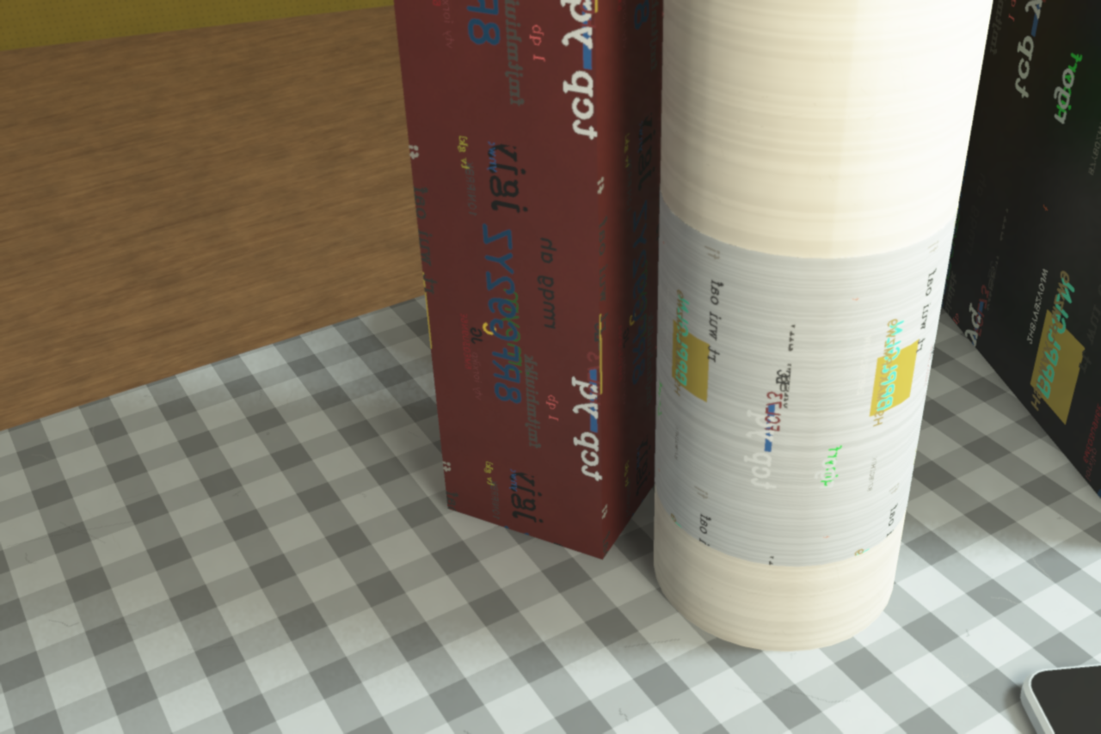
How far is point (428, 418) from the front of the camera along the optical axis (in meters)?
0.54

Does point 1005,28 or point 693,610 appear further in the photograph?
point 1005,28

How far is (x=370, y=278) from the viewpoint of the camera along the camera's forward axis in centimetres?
194.8

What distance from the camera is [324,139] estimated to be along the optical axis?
2.39 meters

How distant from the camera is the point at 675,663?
1.392ft

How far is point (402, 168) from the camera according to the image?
7.463 feet

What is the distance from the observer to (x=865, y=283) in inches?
13.56

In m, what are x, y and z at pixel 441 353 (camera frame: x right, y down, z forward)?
(-0.039, -0.005, 0.448)

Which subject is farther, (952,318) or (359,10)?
(359,10)

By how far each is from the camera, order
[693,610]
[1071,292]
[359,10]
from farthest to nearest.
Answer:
[359,10] > [1071,292] > [693,610]

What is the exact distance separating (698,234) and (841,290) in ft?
0.14

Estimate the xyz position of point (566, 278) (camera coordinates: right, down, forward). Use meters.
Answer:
(0.005, -0.029, 0.402)

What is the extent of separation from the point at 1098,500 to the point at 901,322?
7.14 inches

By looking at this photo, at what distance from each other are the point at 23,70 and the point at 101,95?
10.98 inches

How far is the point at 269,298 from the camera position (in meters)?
1.91

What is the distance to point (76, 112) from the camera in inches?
100.18

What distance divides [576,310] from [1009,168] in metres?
0.23

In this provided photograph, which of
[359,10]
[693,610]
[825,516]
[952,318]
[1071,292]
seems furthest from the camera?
[359,10]

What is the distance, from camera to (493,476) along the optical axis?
470 mm

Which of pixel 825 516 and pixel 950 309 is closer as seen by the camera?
pixel 825 516

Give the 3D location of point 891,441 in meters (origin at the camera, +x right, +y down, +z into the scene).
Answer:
(0.106, 0.023, 0.386)

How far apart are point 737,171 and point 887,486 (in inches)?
4.90

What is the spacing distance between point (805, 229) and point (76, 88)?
102.96 inches
